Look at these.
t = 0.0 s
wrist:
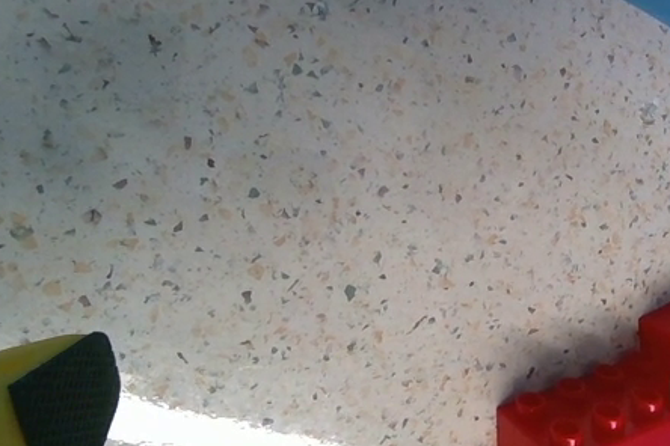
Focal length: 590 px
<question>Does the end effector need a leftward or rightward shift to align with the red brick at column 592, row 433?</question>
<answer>Right, no doubt.</answer>
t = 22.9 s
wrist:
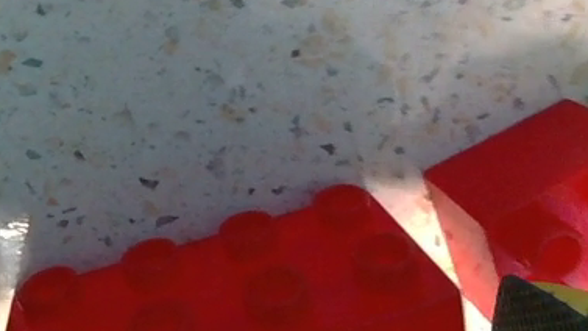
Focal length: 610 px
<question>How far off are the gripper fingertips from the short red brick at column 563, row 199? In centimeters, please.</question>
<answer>5.3 cm.</answer>
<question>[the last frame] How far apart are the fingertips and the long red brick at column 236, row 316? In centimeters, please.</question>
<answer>The long red brick at column 236, row 316 is 0.7 cm away.</answer>
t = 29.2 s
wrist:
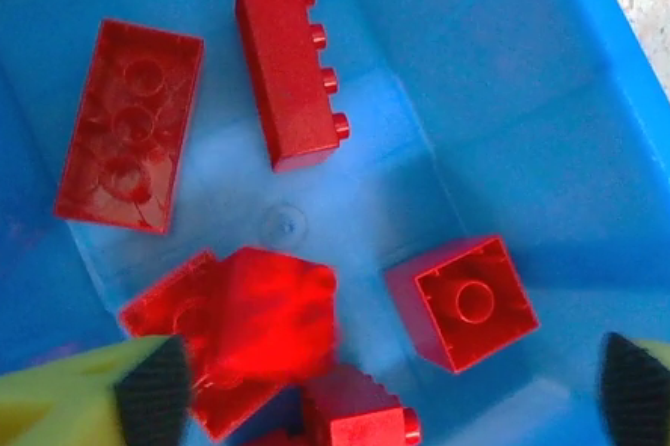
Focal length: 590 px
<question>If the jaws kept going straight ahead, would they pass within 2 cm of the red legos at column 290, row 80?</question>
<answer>no</answer>
